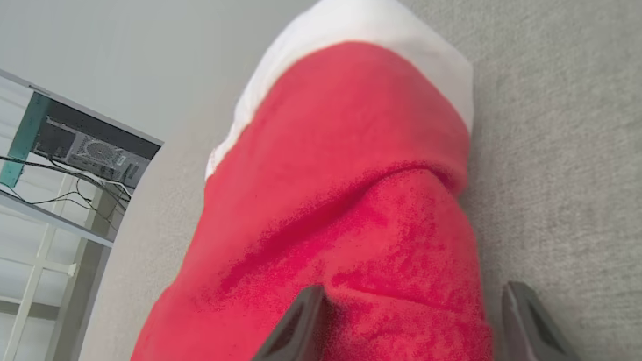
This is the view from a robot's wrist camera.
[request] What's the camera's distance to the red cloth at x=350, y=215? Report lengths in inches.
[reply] 4.4
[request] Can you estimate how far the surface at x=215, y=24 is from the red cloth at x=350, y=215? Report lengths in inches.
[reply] 26.7
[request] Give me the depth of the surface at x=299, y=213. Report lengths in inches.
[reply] 4.5
